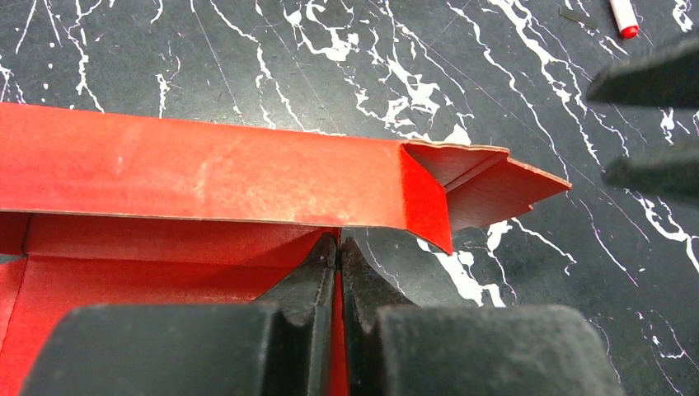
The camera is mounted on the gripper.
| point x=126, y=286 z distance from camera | 13.2 centimeters. |
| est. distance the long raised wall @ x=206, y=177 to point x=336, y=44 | 15.1 centimeters. |
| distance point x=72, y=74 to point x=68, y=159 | 12.5 centimeters. |
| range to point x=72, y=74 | 15.9 centimeters. |
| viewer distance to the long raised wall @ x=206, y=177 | 7.1 centimeters. |
